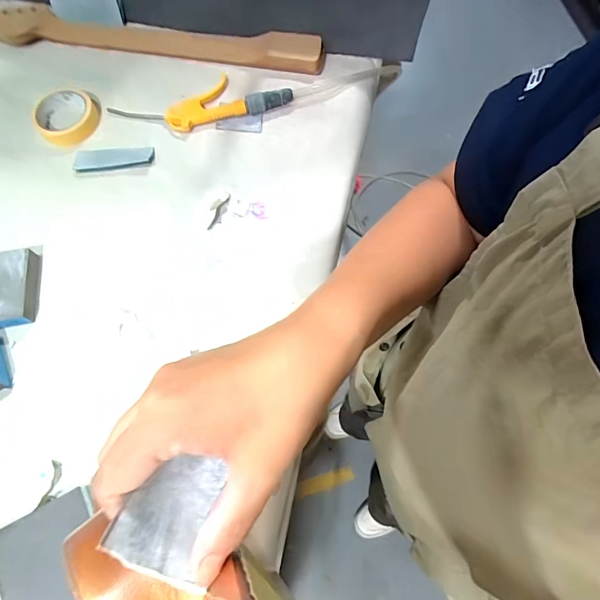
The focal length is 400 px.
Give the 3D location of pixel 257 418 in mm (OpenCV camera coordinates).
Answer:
(-18, 49, 163)

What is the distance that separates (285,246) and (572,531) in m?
0.453

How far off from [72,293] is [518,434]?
1.747ft

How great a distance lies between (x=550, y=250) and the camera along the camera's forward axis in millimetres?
163

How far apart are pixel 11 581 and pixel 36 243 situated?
0.401 meters

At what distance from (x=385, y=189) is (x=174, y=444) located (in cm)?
144.9

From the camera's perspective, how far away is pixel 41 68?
2.213ft

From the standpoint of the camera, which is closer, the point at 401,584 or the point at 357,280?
the point at 357,280

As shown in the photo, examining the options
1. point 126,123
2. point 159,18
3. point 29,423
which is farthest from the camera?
point 159,18

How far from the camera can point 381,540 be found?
1.073 meters

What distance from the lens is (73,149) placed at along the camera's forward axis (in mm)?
606

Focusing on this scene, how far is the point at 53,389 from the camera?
48.0 centimetres

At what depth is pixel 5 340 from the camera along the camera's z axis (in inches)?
19.96

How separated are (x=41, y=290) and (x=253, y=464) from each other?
1.620 ft

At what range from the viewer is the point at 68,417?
46.6 centimetres

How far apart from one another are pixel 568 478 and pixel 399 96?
1405mm

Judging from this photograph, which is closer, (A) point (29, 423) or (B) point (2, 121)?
(A) point (29, 423)

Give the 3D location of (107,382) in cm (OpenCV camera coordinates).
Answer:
(-23.3, 10.0, 48.4)

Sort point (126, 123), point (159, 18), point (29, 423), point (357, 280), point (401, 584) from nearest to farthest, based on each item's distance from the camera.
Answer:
point (357, 280) < point (29, 423) < point (126, 123) < point (159, 18) < point (401, 584)

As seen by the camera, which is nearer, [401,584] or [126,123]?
[126,123]

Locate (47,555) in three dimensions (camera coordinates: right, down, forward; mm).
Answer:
(-244, 247, 385)

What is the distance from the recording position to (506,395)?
0.166m

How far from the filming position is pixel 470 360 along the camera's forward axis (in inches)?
7.36
